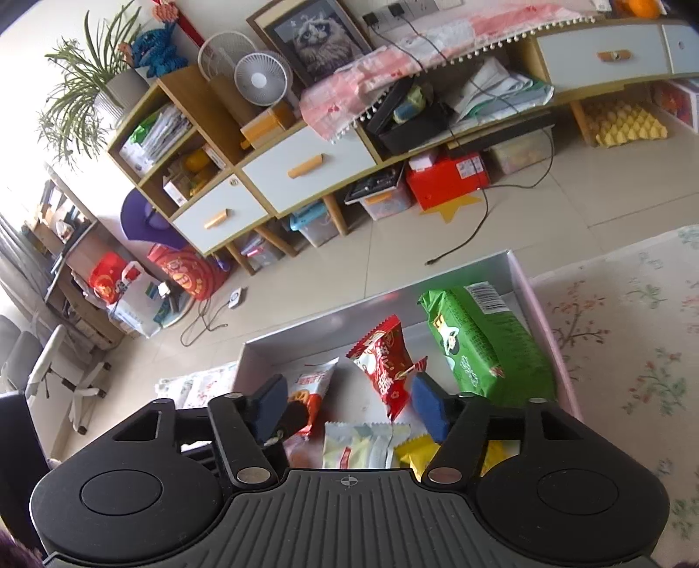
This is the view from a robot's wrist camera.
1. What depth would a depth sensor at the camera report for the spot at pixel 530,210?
Looking through the camera, the spot at pixel 530,210 is about 71.7 centimeters away.
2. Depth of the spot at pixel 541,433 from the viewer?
The z-distance from the camera to the spot at pixel 541,433 is 6.5 centimeters.
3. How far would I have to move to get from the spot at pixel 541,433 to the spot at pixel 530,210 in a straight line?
As the crow flies, the spot at pixel 541,433 to the spot at pixel 530,210 is 81.5 centimeters.
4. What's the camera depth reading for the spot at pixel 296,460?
In camera coordinates, the spot at pixel 296,460 has a depth of 22.4 centimeters.
